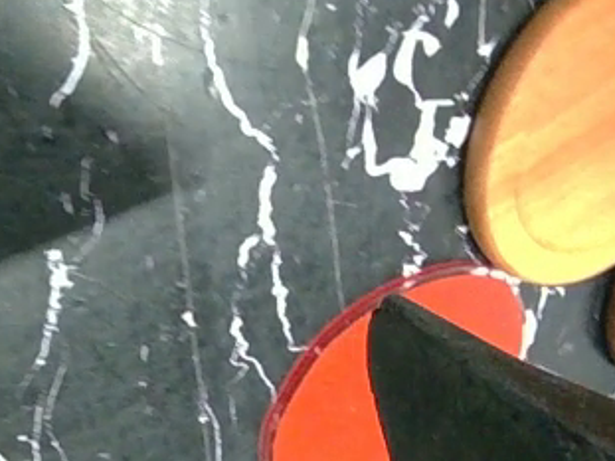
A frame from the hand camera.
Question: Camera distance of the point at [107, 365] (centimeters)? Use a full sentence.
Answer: In this image, the depth of the point at [107, 365] is roughly 18.4 cm.

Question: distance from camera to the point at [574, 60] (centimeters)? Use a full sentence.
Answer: The range from the camera to the point at [574, 60] is 21.8 cm.

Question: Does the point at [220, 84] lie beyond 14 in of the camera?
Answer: No.

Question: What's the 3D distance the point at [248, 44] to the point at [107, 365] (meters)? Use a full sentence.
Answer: Going straight from the point at [248, 44] to the point at [107, 365] covers 0.075 m.

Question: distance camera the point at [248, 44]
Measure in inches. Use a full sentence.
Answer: Relative to the camera, the point at [248, 44] sits at a depth of 6.7 in.

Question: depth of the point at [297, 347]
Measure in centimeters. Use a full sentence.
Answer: From the viewpoint of this photo, the point at [297, 347] is 21.7 cm away.

